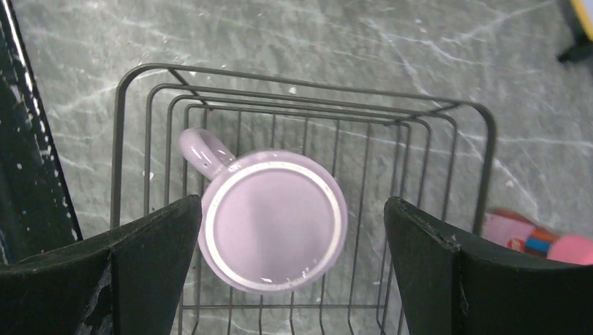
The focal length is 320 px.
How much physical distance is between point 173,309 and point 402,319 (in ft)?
1.037

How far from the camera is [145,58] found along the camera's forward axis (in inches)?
11.39

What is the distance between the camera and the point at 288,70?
1.003 feet

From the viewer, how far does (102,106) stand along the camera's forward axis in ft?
0.954

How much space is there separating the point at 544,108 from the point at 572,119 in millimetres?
40

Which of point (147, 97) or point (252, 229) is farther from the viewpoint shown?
point (147, 97)

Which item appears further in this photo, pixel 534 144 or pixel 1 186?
pixel 534 144

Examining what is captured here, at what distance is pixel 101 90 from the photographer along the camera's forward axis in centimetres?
28.9

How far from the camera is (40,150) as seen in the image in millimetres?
289

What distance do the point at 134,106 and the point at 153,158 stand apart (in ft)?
0.165

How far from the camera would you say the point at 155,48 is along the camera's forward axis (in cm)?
28.9

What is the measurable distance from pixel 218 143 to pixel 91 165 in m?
0.153

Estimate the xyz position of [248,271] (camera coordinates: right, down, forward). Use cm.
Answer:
(-3.2, 7.1, 21.7)

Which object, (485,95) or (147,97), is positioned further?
(485,95)

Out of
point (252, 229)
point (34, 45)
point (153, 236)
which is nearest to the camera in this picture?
point (153, 236)

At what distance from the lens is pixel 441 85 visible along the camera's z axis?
326 millimetres

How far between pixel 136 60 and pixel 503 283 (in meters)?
0.318

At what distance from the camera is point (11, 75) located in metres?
0.278

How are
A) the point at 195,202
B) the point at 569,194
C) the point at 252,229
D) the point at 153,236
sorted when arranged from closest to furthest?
the point at 153,236, the point at 195,202, the point at 252,229, the point at 569,194

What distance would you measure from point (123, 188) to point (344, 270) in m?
0.238

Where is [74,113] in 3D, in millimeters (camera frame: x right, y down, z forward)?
(-201, -49, 289)

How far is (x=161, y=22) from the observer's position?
0.286 meters

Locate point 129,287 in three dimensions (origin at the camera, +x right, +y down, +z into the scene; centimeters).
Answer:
(-4.8, 3.4, 9.1)
